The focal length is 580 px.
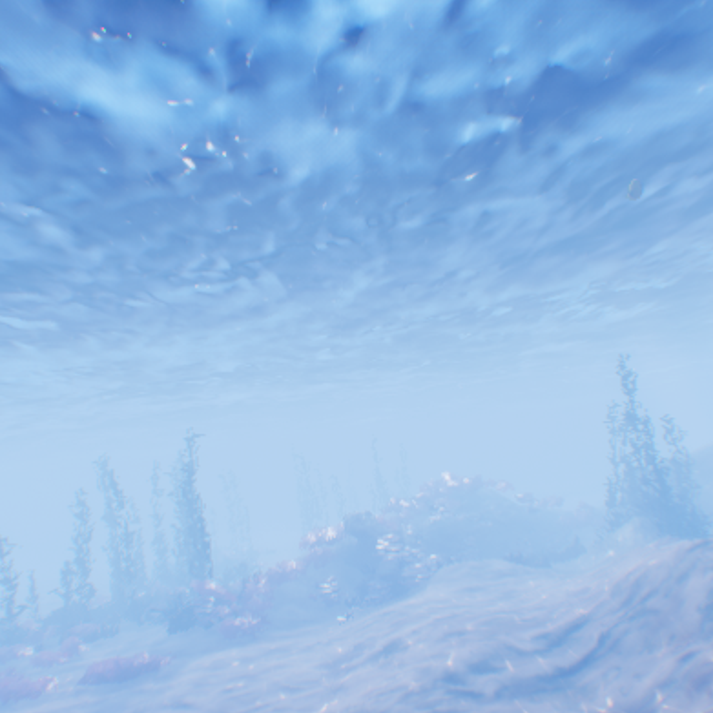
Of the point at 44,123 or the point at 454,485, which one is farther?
the point at 454,485

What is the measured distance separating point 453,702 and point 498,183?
12.7 meters

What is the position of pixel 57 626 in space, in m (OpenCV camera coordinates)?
(-14.14, 12.80, 26.42)

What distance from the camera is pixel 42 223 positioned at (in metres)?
14.8

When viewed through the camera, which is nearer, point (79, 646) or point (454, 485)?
point (79, 646)

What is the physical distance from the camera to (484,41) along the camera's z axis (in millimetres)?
10741

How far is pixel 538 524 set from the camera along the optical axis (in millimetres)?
32522

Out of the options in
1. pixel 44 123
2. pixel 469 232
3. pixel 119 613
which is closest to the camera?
pixel 44 123

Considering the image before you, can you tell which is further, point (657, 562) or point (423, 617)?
point (423, 617)

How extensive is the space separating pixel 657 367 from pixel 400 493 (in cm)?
3376

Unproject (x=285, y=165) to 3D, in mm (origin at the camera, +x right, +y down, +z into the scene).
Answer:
(-1645, -4333, 13767)

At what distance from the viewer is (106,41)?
9.51 m

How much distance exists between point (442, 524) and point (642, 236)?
1618 cm

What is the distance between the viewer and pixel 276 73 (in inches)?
424

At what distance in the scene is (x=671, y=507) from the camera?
22.6 metres

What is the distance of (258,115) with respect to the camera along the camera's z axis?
11.9 meters

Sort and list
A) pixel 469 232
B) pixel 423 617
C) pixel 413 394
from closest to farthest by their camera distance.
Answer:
pixel 423 617 → pixel 469 232 → pixel 413 394

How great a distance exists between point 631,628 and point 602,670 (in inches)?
44.5

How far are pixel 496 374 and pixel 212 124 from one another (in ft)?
149

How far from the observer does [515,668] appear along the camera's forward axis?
480 inches

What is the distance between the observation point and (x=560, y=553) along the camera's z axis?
28.2 meters

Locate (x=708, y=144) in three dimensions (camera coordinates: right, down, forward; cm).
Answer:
(909, -539, 1572)

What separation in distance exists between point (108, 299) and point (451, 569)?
1638 centimetres
